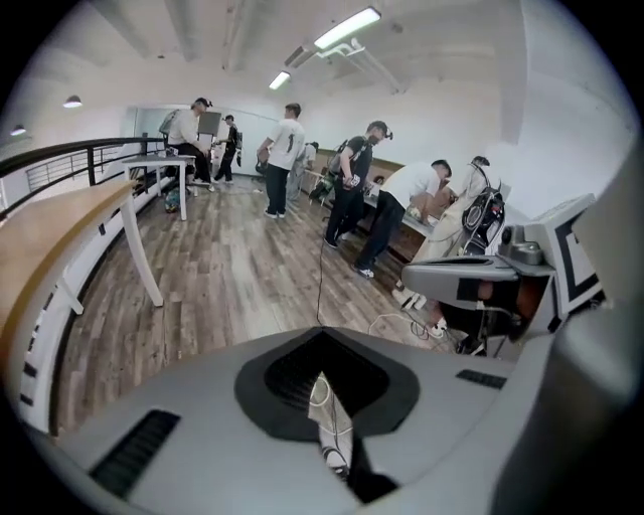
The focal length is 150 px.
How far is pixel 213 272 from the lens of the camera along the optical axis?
3.487 feet

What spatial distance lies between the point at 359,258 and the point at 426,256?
0.676m

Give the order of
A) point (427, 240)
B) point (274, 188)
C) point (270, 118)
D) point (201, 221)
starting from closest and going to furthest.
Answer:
1. point (427, 240)
2. point (201, 221)
3. point (274, 188)
4. point (270, 118)

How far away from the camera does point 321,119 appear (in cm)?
332.2

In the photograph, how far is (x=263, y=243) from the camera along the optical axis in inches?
63.33

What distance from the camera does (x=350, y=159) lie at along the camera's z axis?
140.7 centimetres

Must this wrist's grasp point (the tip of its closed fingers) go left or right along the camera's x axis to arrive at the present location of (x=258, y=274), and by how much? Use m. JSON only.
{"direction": "left", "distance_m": 0.535}

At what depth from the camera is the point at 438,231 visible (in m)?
1.087

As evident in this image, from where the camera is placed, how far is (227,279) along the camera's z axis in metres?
1.058

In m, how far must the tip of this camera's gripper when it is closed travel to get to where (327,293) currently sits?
1.207

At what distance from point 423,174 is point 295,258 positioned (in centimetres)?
147.9

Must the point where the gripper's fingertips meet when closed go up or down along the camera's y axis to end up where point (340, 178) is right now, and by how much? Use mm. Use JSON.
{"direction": "up", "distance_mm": 884}

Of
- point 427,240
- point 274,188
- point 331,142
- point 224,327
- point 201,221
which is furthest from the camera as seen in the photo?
point 331,142

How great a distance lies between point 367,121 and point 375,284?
302.2 centimetres

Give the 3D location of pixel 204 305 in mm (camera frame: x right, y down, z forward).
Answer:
(-752, 341, 813)

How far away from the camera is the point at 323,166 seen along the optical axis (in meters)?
3.663

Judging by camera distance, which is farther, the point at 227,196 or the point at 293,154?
the point at 227,196

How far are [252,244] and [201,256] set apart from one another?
0.522m

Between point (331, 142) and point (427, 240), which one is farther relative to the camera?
point (331, 142)

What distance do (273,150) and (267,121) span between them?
141.78 inches

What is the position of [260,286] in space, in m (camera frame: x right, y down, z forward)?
(-0.470, 0.258, 1.115)

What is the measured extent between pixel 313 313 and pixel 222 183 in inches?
154.18

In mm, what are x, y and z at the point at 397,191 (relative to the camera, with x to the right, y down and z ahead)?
(664, -529, 1164)

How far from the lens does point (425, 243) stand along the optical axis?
1318 mm

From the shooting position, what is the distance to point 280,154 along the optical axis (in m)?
1.705

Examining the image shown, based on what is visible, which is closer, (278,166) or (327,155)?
(278,166)

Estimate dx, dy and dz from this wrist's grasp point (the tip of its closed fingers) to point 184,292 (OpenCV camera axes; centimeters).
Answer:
(-94.6, 21.8, 70.9)
